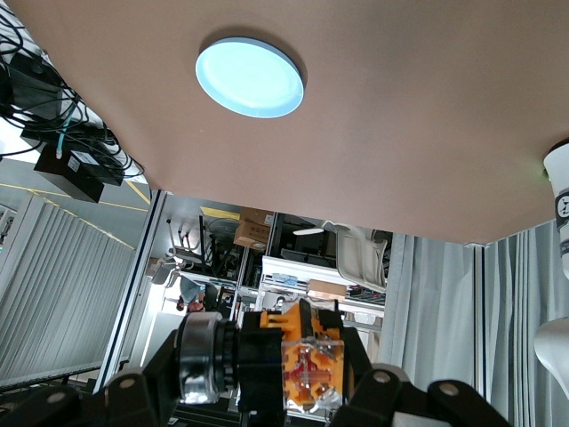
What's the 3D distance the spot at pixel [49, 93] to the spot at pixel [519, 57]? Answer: Roughly 888 millimeters.
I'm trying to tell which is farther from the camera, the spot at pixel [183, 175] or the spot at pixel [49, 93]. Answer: The spot at pixel [183, 175] sits farther back.
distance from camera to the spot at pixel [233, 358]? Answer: Estimated at 130 millimeters.
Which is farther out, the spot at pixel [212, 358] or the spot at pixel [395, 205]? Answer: The spot at pixel [395, 205] lies farther out.
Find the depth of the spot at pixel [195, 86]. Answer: 641 millimeters, roughly.
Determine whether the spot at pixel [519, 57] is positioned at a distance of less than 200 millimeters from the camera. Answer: No.
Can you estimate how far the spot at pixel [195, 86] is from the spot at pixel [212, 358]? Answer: Looks like 609 millimeters.
